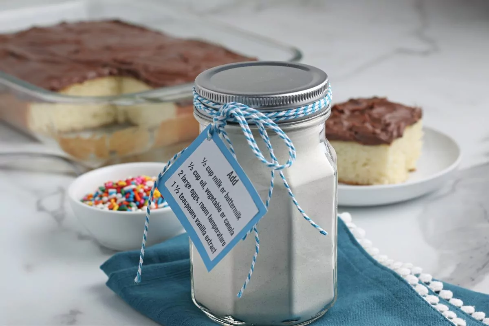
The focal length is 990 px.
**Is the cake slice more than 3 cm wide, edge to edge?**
Yes.

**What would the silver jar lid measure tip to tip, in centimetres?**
It's about 7.0 cm long.

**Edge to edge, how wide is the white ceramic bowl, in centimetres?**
7.4 cm or so.

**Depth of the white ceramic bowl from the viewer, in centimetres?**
About 63.0 cm from the camera.

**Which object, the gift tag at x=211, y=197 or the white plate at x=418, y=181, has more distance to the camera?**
The white plate lies farther out.

